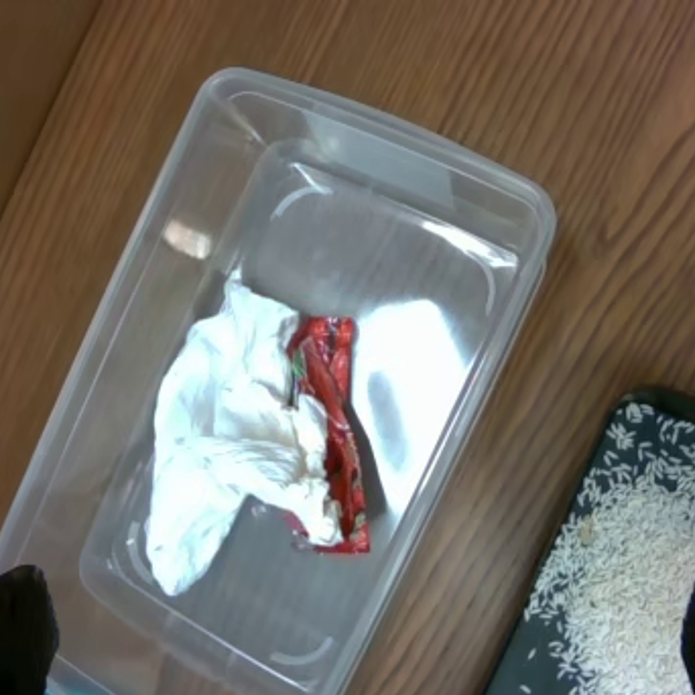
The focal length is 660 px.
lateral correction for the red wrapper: left
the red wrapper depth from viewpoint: 0.39 meters
